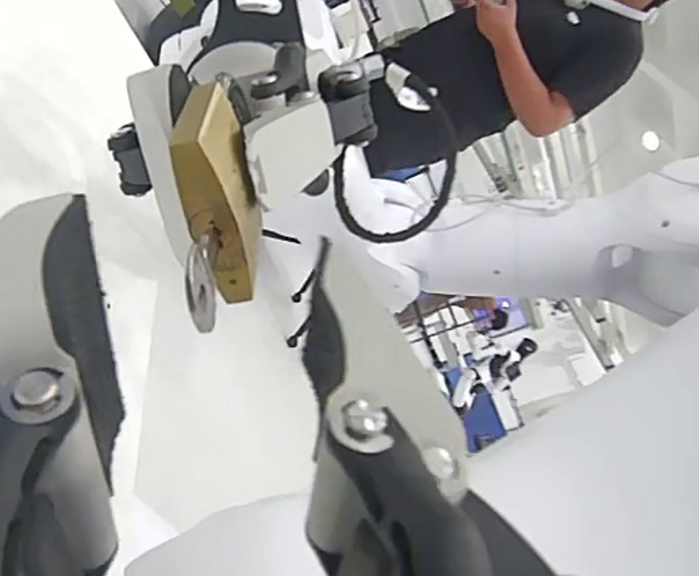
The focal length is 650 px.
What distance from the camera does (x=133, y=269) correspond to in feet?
1.524

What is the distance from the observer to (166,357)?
205.0cm

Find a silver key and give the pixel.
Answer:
(199, 290)

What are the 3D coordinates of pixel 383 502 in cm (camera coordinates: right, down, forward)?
(0.4, 2.6, 8.3)

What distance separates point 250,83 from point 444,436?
0.136 m

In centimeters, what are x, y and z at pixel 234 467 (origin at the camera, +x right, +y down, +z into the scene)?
(-40.2, 63.1, 226.4)

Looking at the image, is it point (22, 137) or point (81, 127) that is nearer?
point (22, 137)

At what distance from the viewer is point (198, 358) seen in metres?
2.291

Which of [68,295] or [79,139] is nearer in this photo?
[68,295]

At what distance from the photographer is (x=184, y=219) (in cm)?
14.6

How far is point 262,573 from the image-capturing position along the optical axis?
17.06 inches

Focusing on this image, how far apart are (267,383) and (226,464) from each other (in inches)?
28.45

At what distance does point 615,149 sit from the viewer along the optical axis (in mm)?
5996

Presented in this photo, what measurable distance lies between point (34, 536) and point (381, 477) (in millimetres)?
43

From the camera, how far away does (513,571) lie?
0.083 metres

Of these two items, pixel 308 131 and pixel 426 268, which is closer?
pixel 308 131

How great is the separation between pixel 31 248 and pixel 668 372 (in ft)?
1.356

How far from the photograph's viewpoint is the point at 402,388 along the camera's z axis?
100mm

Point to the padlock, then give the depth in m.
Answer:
(210, 181), 0.138 m
